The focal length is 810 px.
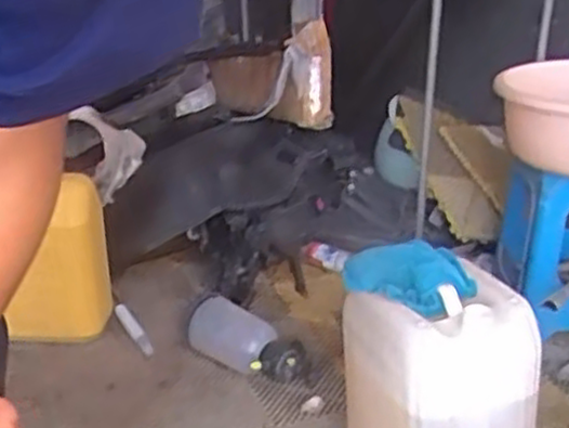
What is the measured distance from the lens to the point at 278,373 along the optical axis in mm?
1686

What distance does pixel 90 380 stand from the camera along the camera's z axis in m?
1.863

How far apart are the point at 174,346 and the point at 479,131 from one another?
1.122 m

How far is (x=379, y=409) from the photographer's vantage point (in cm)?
125.3

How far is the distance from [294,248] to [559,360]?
0.743 metres

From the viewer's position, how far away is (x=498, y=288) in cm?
123.8

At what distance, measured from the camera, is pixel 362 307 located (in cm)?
124.2

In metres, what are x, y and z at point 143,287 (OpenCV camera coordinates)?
(-0.401, 0.210, 2.302)

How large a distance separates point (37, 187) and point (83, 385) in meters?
1.592

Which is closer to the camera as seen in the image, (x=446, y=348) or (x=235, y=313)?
(x=446, y=348)

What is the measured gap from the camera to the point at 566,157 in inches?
66.17

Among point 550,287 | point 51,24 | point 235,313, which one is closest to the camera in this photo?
point 51,24

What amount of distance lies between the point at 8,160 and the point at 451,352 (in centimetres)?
90.5

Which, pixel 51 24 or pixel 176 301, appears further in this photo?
pixel 176 301

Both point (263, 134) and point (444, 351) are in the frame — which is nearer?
point (444, 351)

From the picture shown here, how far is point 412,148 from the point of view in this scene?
7.364ft

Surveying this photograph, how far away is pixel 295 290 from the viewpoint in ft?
6.909

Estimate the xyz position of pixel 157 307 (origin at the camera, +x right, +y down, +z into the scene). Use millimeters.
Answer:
(-350, 257, 2226)

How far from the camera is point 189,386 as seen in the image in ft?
5.681

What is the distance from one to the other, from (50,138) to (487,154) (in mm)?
2005

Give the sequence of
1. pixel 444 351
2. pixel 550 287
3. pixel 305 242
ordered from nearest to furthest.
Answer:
pixel 444 351 → pixel 550 287 → pixel 305 242

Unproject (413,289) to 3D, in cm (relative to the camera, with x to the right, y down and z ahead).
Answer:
(20.0, 11.7, 124.7)

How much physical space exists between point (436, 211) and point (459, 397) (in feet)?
3.764
